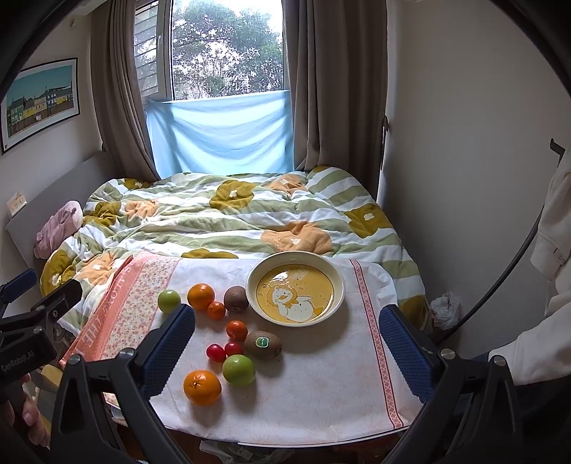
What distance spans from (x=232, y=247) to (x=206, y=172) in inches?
40.24

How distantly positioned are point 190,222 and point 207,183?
370mm

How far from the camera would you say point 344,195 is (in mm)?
1121

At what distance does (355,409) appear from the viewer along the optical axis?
0.259 metres

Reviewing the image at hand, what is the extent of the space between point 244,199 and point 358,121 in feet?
2.935

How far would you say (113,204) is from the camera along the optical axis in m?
1.010

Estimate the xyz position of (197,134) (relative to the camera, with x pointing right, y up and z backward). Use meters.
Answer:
(-0.667, 0.832, -1.414)

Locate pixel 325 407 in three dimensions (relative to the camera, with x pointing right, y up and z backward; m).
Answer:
(0.062, -0.254, -0.268)

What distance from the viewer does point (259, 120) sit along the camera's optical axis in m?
1.387

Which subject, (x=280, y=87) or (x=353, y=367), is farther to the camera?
(x=280, y=87)

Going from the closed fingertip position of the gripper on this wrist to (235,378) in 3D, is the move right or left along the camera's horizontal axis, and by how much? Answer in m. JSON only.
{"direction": "left", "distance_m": 0.076}

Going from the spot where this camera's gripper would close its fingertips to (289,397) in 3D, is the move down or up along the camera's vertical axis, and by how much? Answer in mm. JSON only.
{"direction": "down", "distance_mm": 205}

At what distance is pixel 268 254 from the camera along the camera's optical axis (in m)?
0.823

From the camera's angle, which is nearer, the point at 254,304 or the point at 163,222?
the point at 254,304

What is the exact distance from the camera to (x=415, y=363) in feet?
0.226

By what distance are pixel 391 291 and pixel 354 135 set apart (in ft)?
3.935

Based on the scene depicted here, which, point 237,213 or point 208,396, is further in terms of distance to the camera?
point 237,213

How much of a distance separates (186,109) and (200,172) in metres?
0.526

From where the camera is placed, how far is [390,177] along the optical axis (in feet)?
4.129

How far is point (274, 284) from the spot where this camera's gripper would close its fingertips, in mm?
344

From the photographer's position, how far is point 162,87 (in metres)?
1.140

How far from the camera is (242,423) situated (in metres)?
0.247

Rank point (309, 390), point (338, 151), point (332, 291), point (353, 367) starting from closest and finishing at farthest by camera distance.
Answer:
point (309, 390)
point (353, 367)
point (332, 291)
point (338, 151)

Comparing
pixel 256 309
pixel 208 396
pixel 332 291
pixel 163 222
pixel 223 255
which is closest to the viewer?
pixel 208 396

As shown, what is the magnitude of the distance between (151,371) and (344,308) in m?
0.405

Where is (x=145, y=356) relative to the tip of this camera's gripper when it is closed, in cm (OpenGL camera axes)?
(-5.6, -0.7, 6.5)

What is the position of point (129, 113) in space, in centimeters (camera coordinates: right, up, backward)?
(-112.3, 94.1, -105.7)
